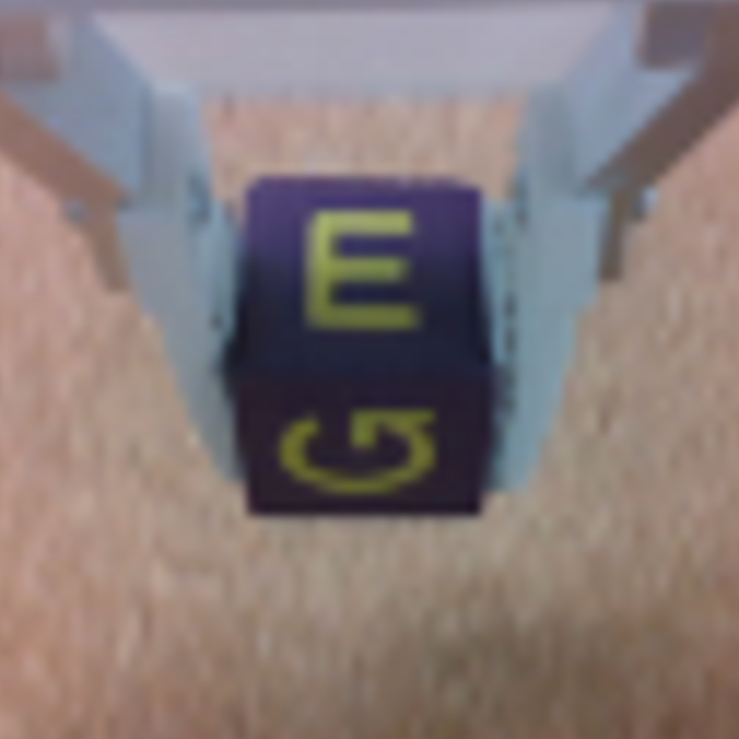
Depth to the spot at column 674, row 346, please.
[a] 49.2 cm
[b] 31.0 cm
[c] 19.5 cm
[b]
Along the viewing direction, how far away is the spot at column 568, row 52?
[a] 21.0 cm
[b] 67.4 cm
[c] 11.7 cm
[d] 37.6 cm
[d]
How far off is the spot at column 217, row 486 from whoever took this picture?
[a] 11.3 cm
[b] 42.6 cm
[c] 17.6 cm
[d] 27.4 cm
[d]
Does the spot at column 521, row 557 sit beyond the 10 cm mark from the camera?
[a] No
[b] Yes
[b]
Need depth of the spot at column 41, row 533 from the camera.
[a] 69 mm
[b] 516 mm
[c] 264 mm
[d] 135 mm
[c]
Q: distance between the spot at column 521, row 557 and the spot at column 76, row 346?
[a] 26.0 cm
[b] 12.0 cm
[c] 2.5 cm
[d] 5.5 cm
[b]
